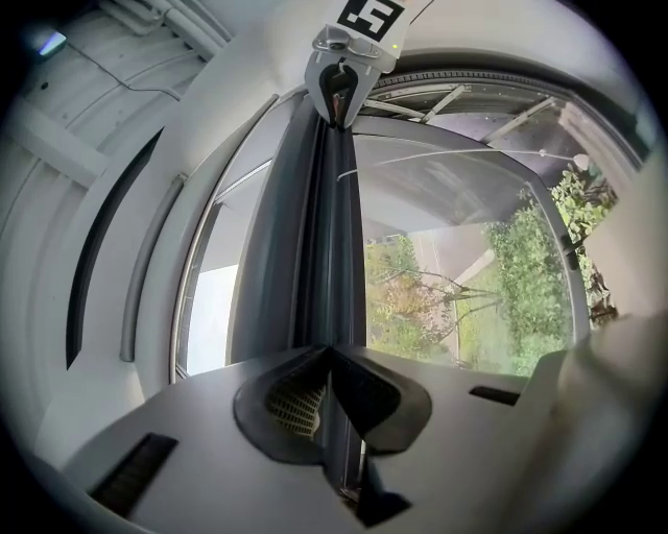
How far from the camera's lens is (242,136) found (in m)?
0.190

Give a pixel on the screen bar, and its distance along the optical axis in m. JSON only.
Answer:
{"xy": [336, 228], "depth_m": 0.137}

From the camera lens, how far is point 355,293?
129mm

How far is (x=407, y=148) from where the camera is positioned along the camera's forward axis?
35.7 centimetres

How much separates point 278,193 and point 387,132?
0.387 meters

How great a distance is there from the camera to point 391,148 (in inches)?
14.40

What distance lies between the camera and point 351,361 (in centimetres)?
8.1

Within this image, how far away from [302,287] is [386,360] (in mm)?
79

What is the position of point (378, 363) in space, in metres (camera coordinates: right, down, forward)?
(0.024, 0.051, 0.073)

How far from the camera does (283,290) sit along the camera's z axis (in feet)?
0.382

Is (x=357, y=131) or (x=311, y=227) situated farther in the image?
(x=357, y=131)

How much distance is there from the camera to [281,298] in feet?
0.376

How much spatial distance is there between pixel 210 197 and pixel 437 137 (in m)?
0.526

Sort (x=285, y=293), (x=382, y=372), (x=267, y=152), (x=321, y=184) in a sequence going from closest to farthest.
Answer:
(x=382, y=372) < (x=285, y=293) < (x=321, y=184) < (x=267, y=152)

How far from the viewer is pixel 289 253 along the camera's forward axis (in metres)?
0.124

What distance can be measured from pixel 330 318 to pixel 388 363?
0.184ft

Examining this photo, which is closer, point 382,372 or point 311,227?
point 382,372

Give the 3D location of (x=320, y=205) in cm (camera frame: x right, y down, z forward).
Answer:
(-1.1, -5.7, 14.4)
